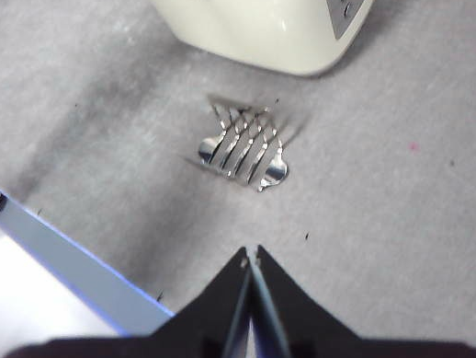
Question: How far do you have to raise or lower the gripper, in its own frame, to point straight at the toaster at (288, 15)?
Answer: Up: 0.072 m.

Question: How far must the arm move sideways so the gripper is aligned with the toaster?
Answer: Right: 0.032 m.

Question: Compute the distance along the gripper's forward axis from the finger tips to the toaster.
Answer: 0.298 m.

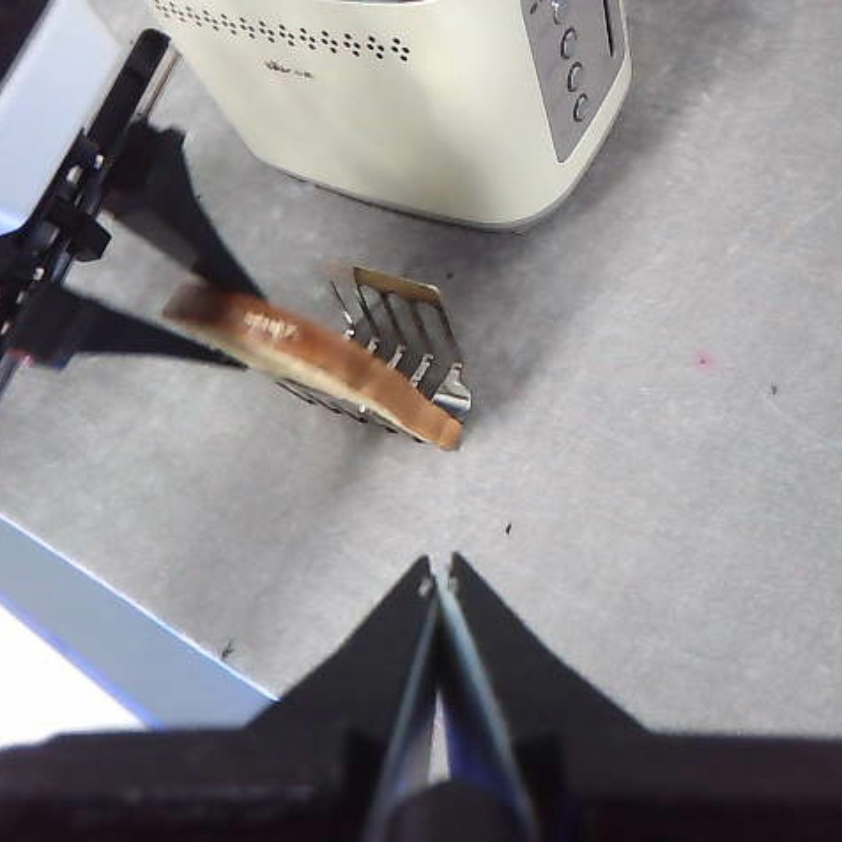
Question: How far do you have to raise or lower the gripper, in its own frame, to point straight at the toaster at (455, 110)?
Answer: Up: 0.073 m.

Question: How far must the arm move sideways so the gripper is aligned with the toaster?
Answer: Right: 0.007 m.

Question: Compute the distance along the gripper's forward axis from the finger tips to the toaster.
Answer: 0.306 m.

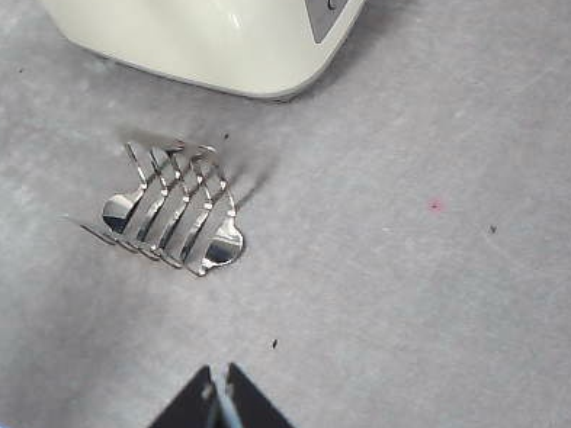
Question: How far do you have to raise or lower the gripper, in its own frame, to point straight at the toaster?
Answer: Up: 0.073 m.

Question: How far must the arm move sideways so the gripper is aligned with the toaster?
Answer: Right: 0.005 m.

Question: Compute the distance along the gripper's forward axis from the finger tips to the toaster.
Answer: 0.307 m.

